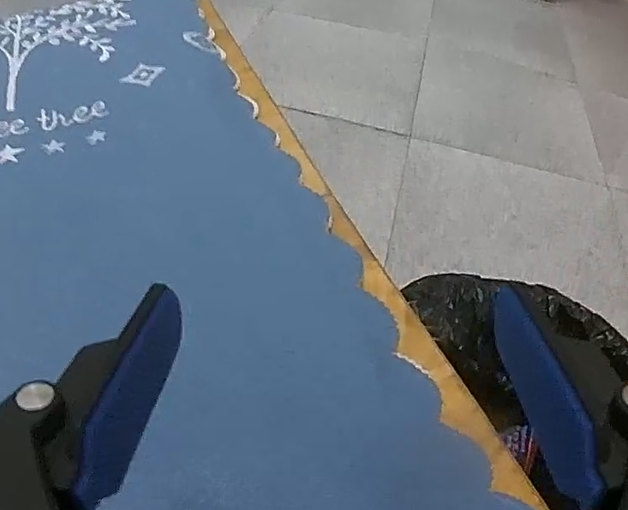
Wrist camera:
[request] Find a blue mat and give the pixel.
[reply] (35,252)
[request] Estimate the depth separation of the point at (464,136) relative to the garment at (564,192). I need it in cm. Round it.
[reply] not in frame
